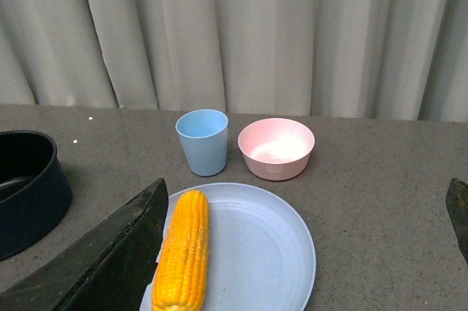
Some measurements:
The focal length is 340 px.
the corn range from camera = 323 mm
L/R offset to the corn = left by 97 mm
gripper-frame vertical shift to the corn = down by 231 mm
